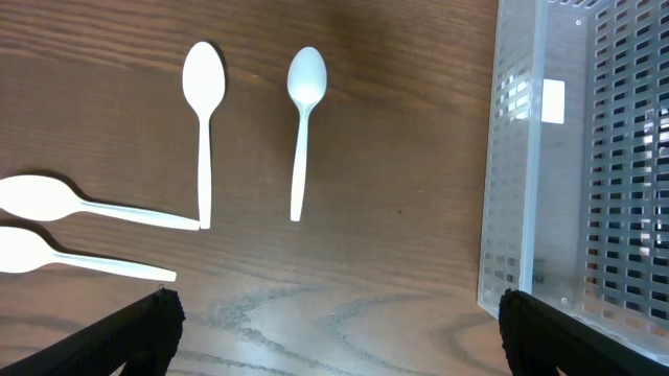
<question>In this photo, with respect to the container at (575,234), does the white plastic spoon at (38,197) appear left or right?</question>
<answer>left</answer>
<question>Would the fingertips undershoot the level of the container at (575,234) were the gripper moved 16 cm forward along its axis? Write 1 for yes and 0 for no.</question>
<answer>1</answer>
